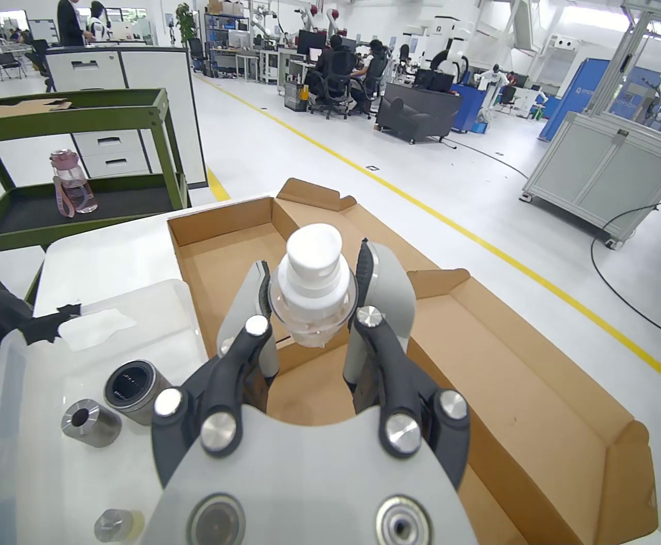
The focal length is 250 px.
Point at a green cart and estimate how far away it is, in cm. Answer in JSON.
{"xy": [90, 121], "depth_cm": 59.6}
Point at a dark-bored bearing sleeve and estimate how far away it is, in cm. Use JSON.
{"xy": [134, 384], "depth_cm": 27.0}
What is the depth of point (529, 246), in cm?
180.0
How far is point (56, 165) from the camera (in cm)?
76.3
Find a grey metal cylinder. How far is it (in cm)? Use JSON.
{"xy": [90, 420], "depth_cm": 23.4}
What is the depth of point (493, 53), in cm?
508.3
